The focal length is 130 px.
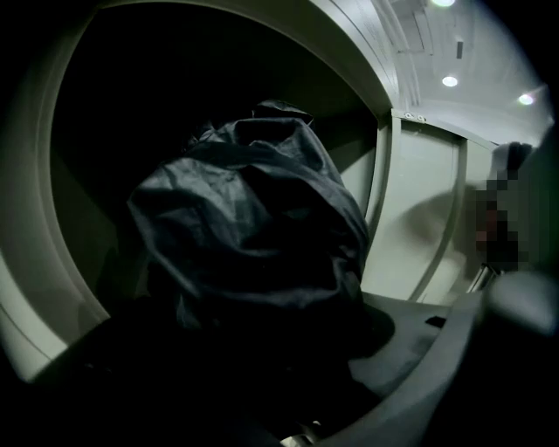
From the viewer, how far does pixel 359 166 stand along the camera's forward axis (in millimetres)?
184

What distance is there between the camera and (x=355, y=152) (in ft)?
0.602

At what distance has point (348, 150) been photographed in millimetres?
195

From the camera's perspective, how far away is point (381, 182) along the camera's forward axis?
0.134 metres

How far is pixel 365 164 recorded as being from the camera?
0.174 metres

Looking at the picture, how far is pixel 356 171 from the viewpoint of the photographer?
0.190 metres

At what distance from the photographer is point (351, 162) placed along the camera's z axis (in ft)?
0.638
